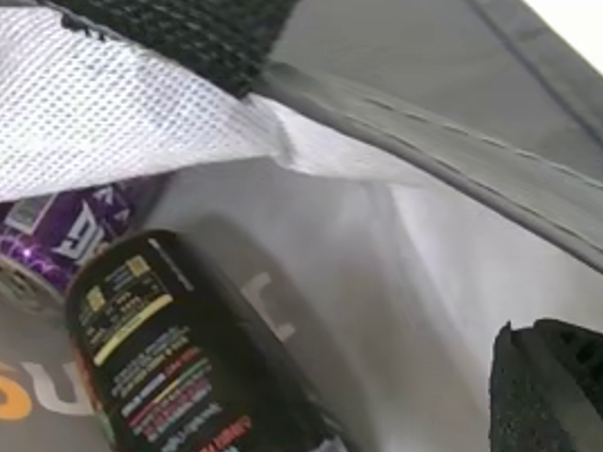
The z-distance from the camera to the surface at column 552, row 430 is 9.4 centimetres.
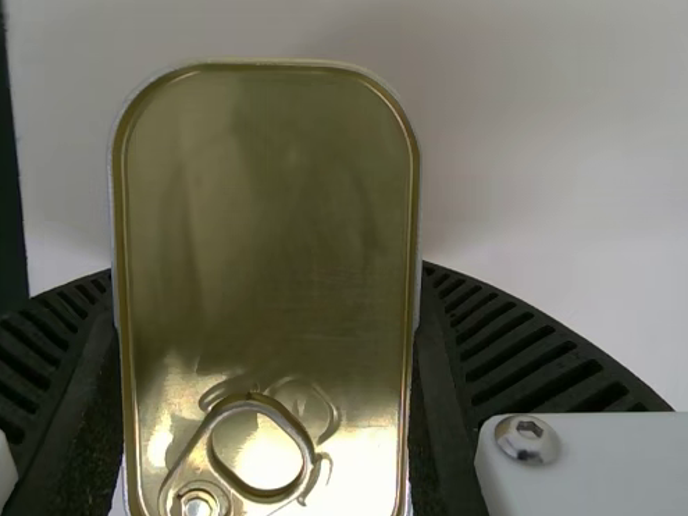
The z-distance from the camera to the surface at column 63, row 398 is 7.7 centimetres.
